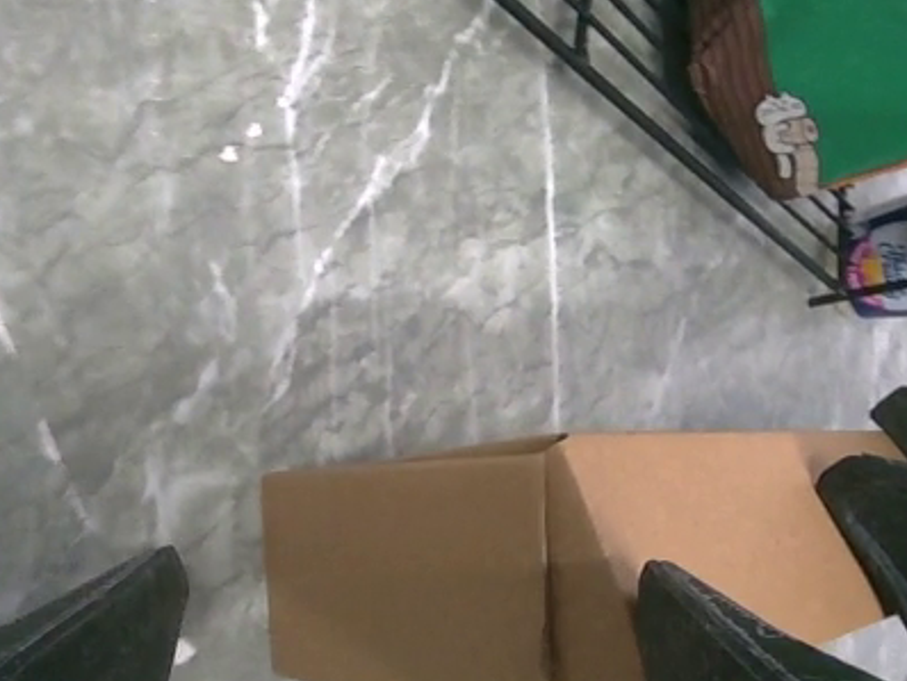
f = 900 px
Do you know how far the fingertips are from the plain brown cardboard box at 461,584?
Answer:
2.7 cm
